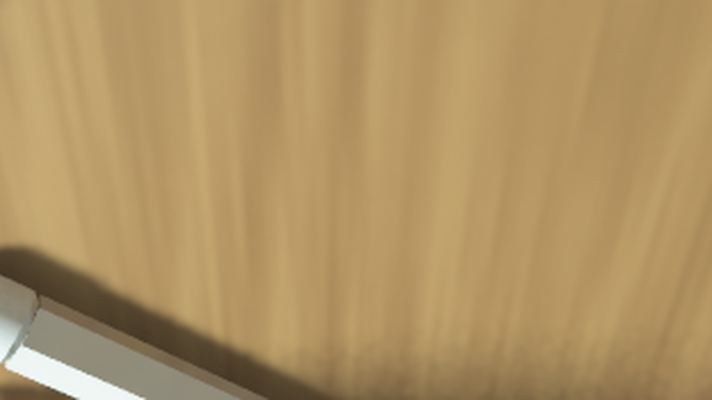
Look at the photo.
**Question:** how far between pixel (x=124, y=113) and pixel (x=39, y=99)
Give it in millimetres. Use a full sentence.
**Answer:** Measured point to point, pixel (x=124, y=113) and pixel (x=39, y=99) are 9 mm apart.

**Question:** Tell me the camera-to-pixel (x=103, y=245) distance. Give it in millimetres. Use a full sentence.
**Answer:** The distance between the lens and pixel (x=103, y=245) is 120 mm.

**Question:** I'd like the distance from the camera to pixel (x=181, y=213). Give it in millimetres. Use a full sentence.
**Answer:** Measured from the camera, pixel (x=181, y=213) is 117 mm away.

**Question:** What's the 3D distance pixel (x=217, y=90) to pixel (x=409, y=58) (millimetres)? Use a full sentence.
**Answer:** The real-world distance between pixel (x=217, y=90) and pixel (x=409, y=58) is approximately 21 mm.

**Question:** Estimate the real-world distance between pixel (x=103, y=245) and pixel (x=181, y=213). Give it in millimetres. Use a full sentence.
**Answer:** The direct distance between pixel (x=103, y=245) and pixel (x=181, y=213) works out to 11 mm.

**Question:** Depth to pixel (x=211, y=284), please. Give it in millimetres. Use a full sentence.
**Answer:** Relative to the camera, pixel (x=211, y=284) sits at a depth of 124 mm.

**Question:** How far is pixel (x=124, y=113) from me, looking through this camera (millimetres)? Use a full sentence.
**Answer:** The depth of pixel (x=124, y=113) is 108 mm.

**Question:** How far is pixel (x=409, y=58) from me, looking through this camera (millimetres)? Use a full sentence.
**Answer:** In this image, the depth of pixel (x=409, y=58) is roughly 103 mm.

